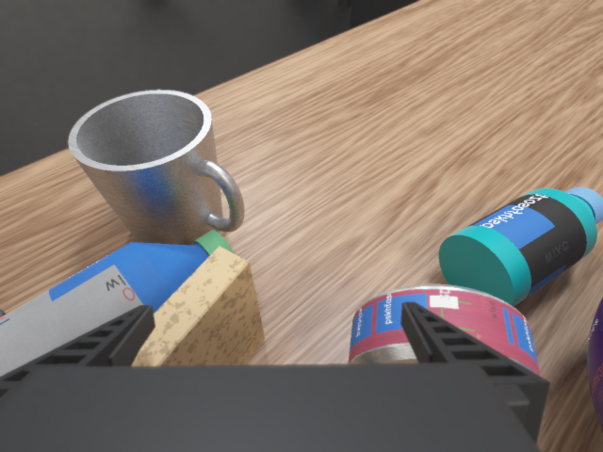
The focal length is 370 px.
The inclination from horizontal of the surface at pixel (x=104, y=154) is 85 deg.
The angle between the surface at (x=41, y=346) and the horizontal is 19 deg.
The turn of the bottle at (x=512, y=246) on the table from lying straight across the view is 31 deg.
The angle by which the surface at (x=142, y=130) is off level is 85 deg.
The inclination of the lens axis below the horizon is 49 deg.
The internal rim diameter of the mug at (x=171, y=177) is 77 millimetres.
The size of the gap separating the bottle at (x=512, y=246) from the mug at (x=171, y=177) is 132 millimetres.
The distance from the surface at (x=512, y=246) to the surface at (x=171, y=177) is 202 millimetres.
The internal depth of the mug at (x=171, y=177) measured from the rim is 86 millimetres.
